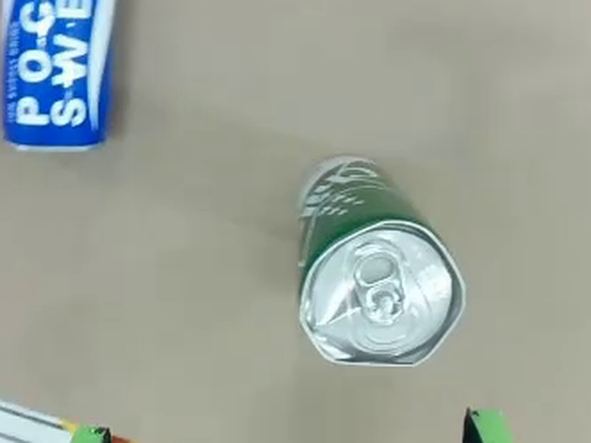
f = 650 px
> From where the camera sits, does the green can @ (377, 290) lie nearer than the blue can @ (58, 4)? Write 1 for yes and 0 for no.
1
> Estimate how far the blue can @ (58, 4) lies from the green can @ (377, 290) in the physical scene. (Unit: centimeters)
I get 17 cm.
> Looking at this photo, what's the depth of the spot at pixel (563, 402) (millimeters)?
Approximately 344 mm.
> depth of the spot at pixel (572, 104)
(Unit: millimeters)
294 mm.
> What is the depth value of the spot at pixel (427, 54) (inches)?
I'd estimate 11 in.
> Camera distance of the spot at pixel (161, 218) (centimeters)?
Roughly 32 cm from the viewpoint.
